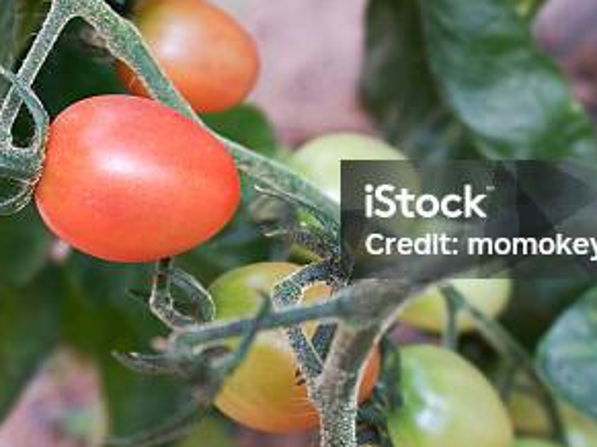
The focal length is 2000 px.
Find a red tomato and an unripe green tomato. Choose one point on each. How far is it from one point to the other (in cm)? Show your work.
Red tomato: at (134, 179), depth ≈ 33.6 cm
Unripe green tomato: at (269, 357), depth ≈ 36.5 cm
Offset in the image plane ≈ 4.1 cm
Depth offset = 36.5 - 33.6 = 2.9 cm
Straight-line distance = √(offset in the image plane² + depth offset²) = √(4.1² + 2.9²) = 5.0 cm
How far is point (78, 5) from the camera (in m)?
0.35
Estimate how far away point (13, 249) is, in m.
0.51
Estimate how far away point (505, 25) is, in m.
0.50
